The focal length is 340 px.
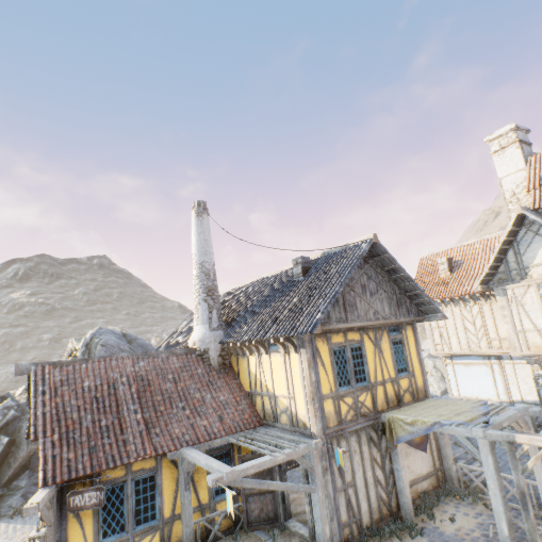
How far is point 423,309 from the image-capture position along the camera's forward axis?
534 inches

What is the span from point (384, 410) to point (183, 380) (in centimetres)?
699

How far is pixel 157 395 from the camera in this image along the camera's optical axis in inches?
446

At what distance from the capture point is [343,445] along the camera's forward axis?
10277 millimetres

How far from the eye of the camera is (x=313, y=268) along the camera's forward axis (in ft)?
43.0

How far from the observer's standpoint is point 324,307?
9.87 meters

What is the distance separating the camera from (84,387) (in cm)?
1041

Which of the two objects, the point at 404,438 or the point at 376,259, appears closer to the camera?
the point at 404,438

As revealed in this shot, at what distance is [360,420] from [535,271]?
10.4 meters

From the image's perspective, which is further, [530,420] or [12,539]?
[12,539]

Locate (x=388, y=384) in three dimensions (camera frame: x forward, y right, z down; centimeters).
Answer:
(1201, 399, 395)

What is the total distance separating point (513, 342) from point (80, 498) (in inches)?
671

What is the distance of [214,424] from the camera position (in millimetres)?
11072

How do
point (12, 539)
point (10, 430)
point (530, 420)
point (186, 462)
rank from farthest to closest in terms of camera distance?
point (10, 430) → point (12, 539) → point (530, 420) → point (186, 462)

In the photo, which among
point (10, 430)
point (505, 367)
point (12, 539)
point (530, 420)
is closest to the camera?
point (530, 420)

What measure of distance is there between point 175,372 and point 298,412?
476 cm

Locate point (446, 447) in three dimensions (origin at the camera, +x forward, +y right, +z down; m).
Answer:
(12.48, 6.17, 6.28)

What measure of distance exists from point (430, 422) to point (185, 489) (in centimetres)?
734

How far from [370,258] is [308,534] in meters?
8.91

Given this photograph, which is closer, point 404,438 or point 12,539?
point 404,438

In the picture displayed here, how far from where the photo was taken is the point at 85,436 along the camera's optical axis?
30.4 feet

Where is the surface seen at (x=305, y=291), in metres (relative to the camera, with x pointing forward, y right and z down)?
(11.93, 1.15, 0.73)

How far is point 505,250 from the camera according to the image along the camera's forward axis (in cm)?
1570
